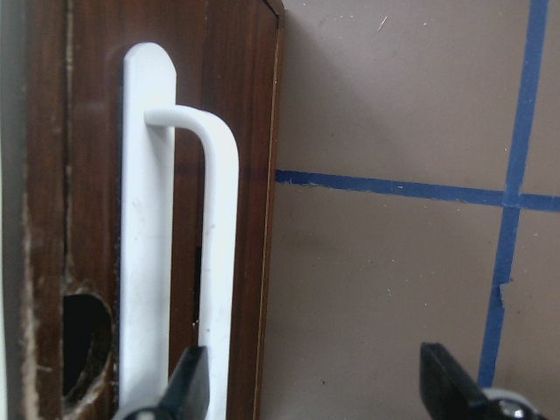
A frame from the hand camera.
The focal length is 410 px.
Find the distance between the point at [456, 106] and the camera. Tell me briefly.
Somewhere near 262 millimeters.
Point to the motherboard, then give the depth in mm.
The camera can't see the motherboard from here.
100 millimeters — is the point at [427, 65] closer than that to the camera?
No.
